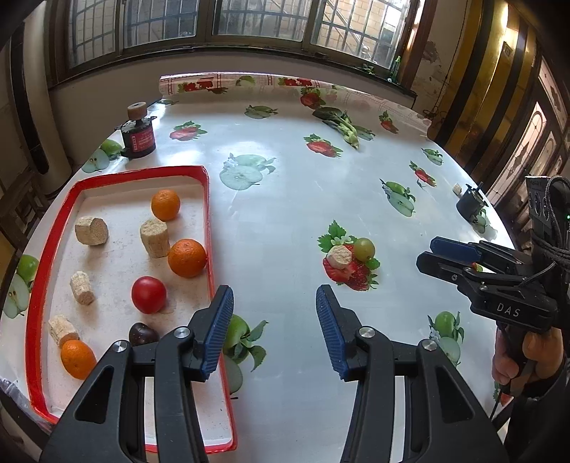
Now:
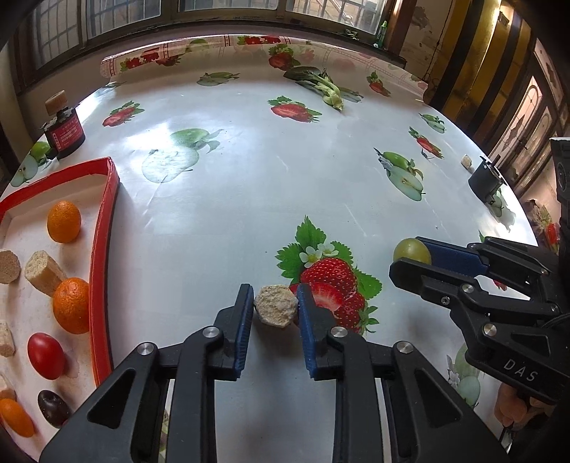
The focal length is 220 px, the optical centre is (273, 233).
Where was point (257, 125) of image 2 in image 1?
[298, 157]
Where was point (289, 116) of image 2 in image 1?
[320, 152]
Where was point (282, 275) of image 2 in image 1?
[322, 250]
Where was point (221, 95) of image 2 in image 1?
[268, 129]
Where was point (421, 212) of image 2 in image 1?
[410, 224]
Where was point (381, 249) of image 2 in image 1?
[380, 243]
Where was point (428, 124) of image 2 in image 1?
[428, 158]
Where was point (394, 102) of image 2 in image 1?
[401, 138]
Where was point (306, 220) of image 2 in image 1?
[334, 222]
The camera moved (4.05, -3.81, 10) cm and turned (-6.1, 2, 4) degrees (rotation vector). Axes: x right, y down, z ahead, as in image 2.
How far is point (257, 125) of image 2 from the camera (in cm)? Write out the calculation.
In image 1: (298, 157)
Lens distortion: too large to triangulate
Estimated depth ≈ 24.3 cm
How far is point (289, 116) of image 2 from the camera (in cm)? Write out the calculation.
In image 1: (320, 152)
Lens distortion: too large to triangulate
Estimated depth ≈ 26.8 cm
